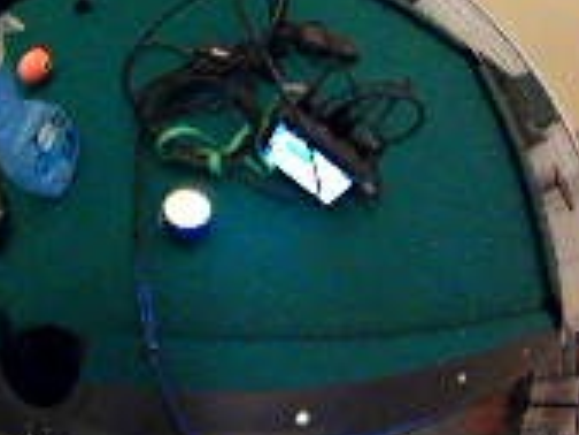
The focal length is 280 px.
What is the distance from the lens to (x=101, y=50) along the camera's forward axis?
350 mm

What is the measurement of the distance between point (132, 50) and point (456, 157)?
686 millimetres

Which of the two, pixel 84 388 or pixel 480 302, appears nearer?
pixel 84 388

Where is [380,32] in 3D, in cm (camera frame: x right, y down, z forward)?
(26.7, -53.3, 67.6)

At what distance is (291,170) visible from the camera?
1.184 feet

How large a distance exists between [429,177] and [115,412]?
59.8cm

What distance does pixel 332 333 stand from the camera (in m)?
0.33

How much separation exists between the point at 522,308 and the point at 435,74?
67.4cm

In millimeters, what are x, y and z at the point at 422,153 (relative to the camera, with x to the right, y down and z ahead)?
(265, -126, 515)

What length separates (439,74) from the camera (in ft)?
2.31

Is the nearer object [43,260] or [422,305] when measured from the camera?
[43,260]

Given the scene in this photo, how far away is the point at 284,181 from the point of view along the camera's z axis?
1.249 feet

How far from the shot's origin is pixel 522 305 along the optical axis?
475mm

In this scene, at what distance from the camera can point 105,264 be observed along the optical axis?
0.27 metres

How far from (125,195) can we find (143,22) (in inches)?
14.41

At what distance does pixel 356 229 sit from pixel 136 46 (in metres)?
0.47

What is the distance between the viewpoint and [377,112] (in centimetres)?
49.2

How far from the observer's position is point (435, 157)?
53.0 centimetres

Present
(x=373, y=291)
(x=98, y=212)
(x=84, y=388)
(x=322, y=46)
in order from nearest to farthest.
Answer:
(x=84, y=388), (x=98, y=212), (x=373, y=291), (x=322, y=46)

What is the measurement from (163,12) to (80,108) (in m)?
0.29

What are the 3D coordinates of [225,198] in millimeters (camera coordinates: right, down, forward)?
(-80, -24, 349)

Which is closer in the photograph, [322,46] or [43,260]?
[43,260]

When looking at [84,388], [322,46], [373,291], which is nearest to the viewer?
[84,388]
